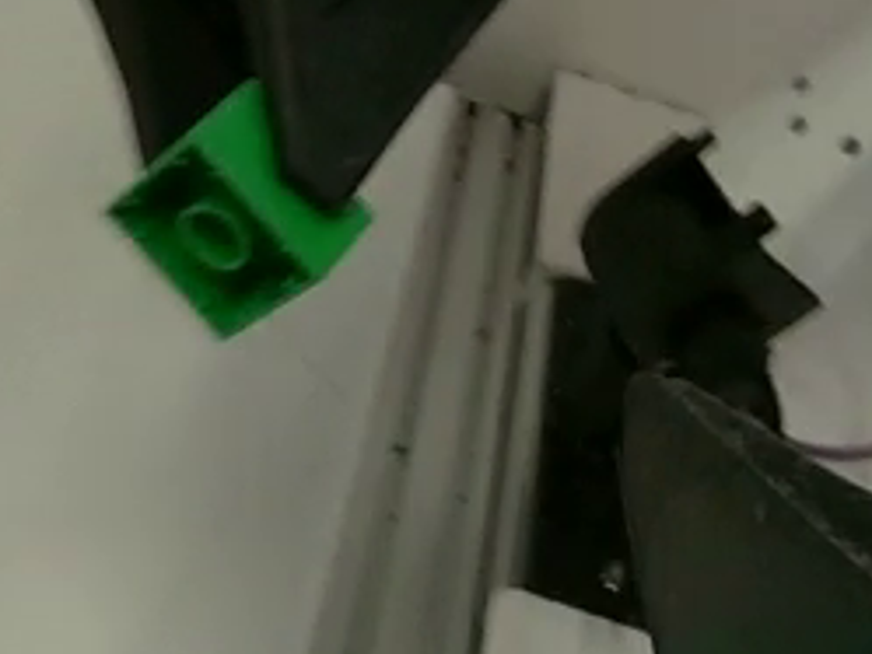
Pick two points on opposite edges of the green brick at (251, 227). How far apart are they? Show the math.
Real size ≈ 3.2 cm
Edges: (179, 144), (306, 289)
Size in the image = sqrt((306 - 179)^2 + (289 - 144)^2) = 193 px
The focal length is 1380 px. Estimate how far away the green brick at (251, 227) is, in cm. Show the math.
Depth = focal length * real size / size in the image = 1380 * 3.2 / 193 = 22.9 cm
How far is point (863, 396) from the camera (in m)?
0.705
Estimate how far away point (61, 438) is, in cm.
55.7
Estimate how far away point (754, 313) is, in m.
0.521
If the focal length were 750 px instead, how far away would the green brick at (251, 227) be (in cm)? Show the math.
Depth = focal length * real size / size in the image = 750 * 3.2 / 193 = 12.4 cm
